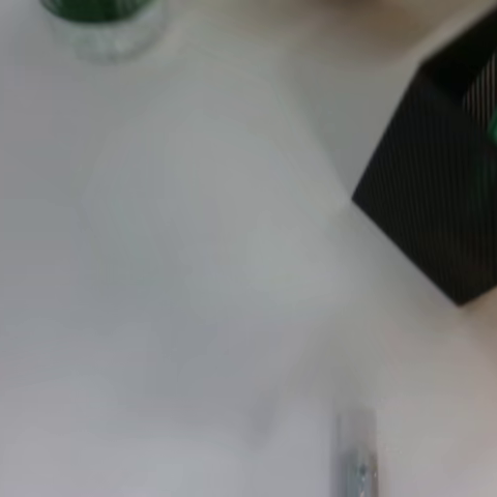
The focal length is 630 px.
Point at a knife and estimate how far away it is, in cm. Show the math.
Pixel: (357, 471)
Endpoints: (332, 451), (376, 451)
Size in the image = 376 - 332 = 44 px
Real size ≈ 1.8 cm
Distance from the camera = focal length × real size / size in the image = 630 × 1.8 / 44 = 25.8 cm
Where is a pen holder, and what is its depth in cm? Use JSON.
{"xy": [456, 217], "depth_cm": 22.7}
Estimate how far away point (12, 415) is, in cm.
25.6
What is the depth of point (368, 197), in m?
0.269
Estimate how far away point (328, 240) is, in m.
0.289
